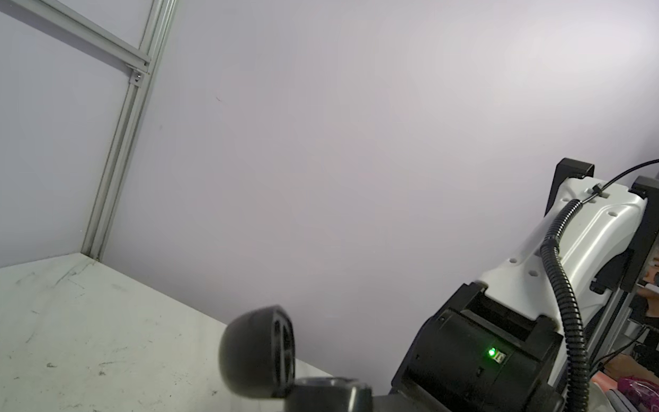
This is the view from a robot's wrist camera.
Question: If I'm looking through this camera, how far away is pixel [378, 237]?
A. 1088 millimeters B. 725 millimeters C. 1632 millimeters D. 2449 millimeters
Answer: B. 725 millimeters

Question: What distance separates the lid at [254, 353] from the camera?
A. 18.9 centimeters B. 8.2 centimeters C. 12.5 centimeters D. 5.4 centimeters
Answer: B. 8.2 centimeters

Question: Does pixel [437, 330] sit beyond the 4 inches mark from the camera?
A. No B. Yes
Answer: B. Yes

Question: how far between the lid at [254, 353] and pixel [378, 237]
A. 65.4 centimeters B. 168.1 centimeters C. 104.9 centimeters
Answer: A. 65.4 centimeters

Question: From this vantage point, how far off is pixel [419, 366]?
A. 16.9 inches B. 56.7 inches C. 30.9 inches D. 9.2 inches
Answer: D. 9.2 inches

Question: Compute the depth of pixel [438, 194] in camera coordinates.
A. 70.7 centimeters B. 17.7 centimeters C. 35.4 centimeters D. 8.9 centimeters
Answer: A. 70.7 centimeters

